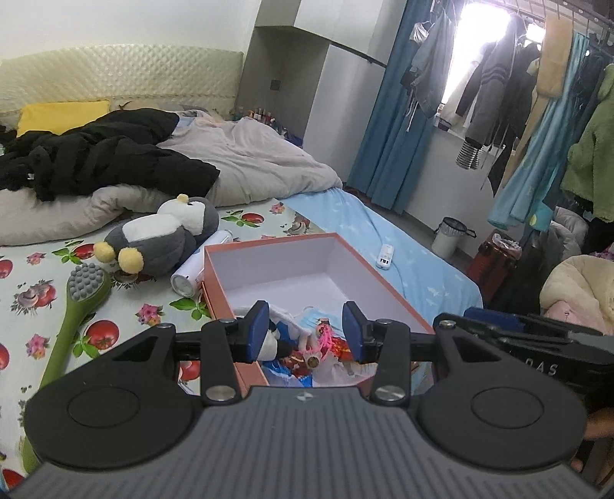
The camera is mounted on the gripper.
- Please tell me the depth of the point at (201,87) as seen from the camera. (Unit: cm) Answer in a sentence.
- The point at (201,87) has a depth from the camera of 175.0 cm.
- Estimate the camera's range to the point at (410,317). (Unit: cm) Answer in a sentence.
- The z-distance from the camera to the point at (410,317) is 49.7 cm.
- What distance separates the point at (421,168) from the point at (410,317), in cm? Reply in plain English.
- Straight-line distance, the point at (421,168) to the point at (410,317): 223.4 cm.
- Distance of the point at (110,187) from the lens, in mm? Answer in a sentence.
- Seen from the camera, the point at (110,187) lies at a depth of 625 mm.
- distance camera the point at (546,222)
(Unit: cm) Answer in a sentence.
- The depth of the point at (546,222) is 110.1 cm.
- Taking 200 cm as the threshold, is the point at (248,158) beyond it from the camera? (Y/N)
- N.
